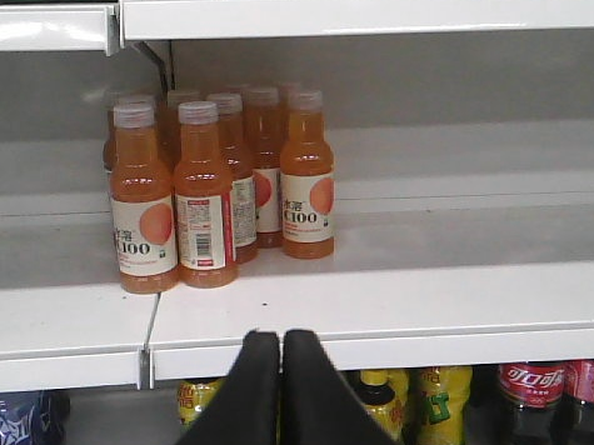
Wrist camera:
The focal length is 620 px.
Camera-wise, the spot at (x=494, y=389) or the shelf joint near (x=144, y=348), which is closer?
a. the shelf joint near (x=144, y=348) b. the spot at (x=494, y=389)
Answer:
a
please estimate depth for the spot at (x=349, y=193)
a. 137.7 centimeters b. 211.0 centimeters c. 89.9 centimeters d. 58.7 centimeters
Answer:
c
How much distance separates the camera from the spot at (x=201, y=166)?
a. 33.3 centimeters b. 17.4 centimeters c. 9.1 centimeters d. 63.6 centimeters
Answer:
d
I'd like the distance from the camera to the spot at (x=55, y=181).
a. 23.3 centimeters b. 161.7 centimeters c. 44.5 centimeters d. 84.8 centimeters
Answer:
d
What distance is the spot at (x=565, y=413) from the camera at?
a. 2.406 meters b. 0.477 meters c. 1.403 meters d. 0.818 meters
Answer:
d
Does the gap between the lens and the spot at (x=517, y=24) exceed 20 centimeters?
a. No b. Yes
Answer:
b
